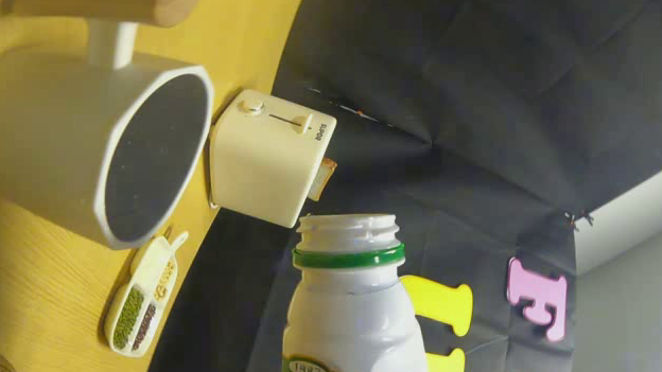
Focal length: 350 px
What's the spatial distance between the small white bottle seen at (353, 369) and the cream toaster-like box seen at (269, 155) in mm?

385

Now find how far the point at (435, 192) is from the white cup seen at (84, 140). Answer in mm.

896

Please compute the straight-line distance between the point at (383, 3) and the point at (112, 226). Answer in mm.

726

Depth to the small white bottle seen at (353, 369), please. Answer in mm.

85

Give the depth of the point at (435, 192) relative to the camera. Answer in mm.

905

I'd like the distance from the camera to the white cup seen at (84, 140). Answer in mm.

79

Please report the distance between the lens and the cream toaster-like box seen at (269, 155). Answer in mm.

445

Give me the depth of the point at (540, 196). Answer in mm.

943

